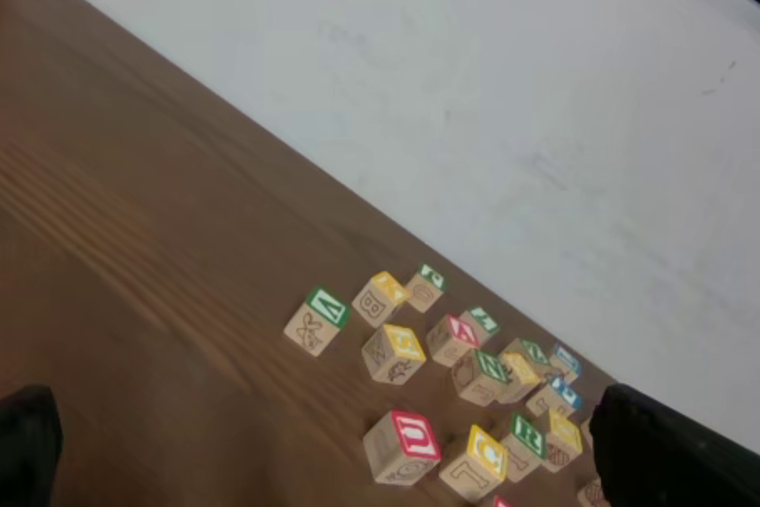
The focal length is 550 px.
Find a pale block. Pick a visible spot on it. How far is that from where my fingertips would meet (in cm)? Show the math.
Where the fingertips would meet: pixel (316, 417), depth ≈ 9.5 cm
Pale block: pixel (402, 449), depth ≈ 30.8 cm
Forward = object depth − fingertip depth = 30.8 − 9.5 = 21.3 cm
Right of the fingertips ≈ 4.7 cm
Down from the fingertips ≈ 9.4 cm
Straight-line distance = √(forward² + right² + down²) = √(21.3² + 4.7² + 9.4²) = 23.8 cm
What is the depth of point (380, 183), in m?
0.628
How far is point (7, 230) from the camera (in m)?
0.314
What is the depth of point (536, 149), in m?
0.568
